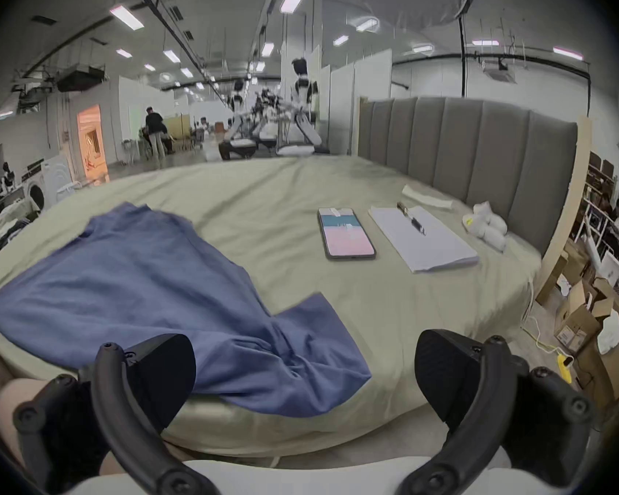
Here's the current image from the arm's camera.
Input: How far off is the surface at column 352, row 234 from whoever took this picture?
A) 57.2 cm
B) 36.0 cm
Output: B
Input: the depth at the surface at column 293, row 119?
A) 602.5 cm
B) 243.3 cm
C) 382.8 cm
D) 948.0 cm
Output: B
Input: hey which is further back, the surface at column 252, row 376 or the surface at column 475, row 200
A) the surface at column 475, row 200
B) the surface at column 252, row 376
Output: A
Input: What's farther from the viewpoint: the surface at column 454, row 128 or the surface at column 308, row 271?
A) the surface at column 308, row 271
B) the surface at column 454, row 128
Output: B
Input: Is the surface at column 223, row 396 less than 30 cm out from the lens?
A) No
B) Yes
Output: B
Input: Between the surface at column 352, row 234 and the surface at column 252, row 376, how far is it?
A) 27.9 cm
B) 48.8 cm
C) 149.0 cm
D) 85.3 cm
Output: A
